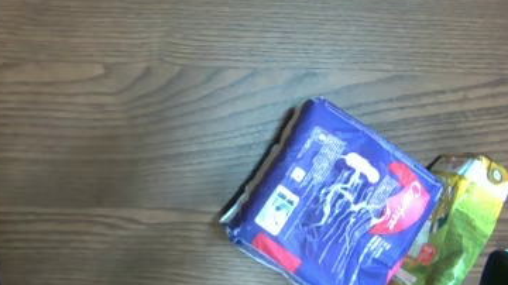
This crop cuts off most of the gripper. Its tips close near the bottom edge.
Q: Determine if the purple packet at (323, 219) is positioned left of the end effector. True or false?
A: false
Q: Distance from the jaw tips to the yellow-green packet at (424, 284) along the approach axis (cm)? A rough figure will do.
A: 18 cm
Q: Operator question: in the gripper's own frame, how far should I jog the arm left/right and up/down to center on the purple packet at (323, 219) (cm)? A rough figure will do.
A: 7 cm right and 14 cm down
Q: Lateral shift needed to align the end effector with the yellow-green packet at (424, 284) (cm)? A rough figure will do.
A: 15 cm right
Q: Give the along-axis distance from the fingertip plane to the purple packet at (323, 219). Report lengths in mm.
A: 198 mm
